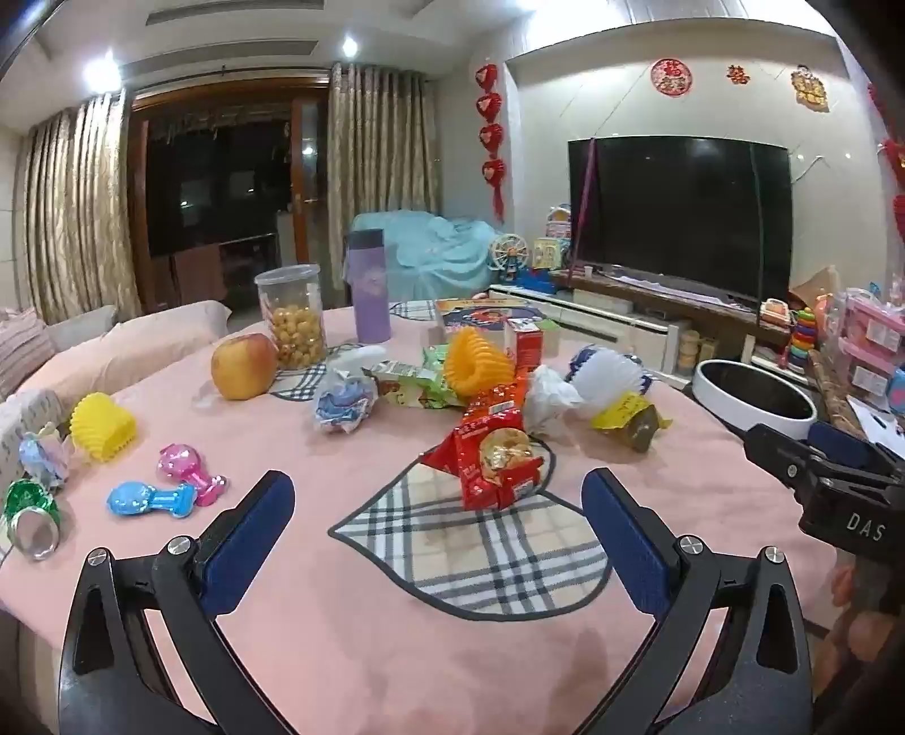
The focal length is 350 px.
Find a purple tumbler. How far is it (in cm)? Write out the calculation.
Position in the image: (366, 259)
Edges: (351, 288), (387, 285)
Size in pixels = sqrt((387 - 351)^2 + (288 - 285)^2) = 36 px
Real size ≈ 6.1 cm
Distance from the camera = focal length * real size / size in pixels = 350 * 6.1 / 36 = 59.3 cm
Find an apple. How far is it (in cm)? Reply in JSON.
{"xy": [243, 363], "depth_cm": 38.3}
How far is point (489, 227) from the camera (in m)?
2.23
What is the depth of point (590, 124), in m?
1.52
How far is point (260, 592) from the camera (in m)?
0.17
